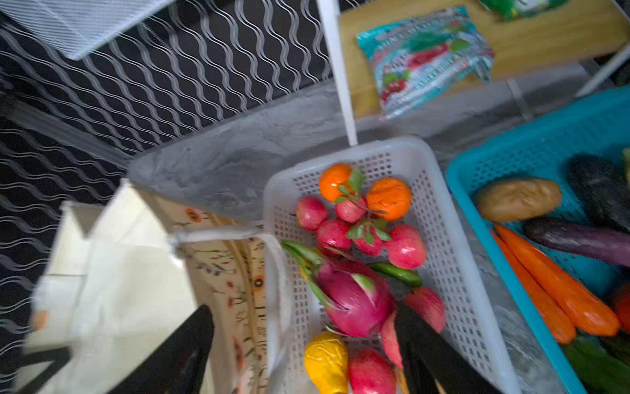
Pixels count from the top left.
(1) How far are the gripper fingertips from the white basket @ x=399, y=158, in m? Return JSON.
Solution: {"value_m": 0.304}
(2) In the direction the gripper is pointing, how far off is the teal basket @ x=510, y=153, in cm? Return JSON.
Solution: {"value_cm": 21.6}
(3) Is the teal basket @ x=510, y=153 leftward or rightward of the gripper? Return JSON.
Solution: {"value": "right"}
